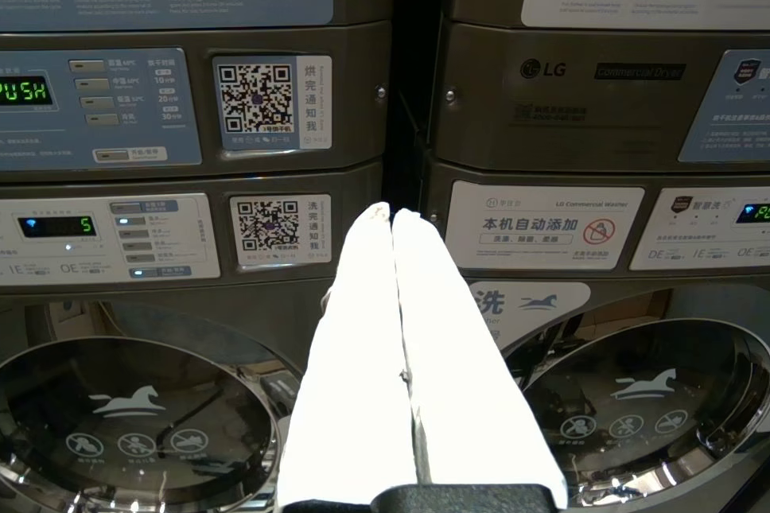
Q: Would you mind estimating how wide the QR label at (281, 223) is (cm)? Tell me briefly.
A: About 10.1 cm across.
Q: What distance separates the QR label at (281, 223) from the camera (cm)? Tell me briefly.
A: It's about 54.5 cm away.
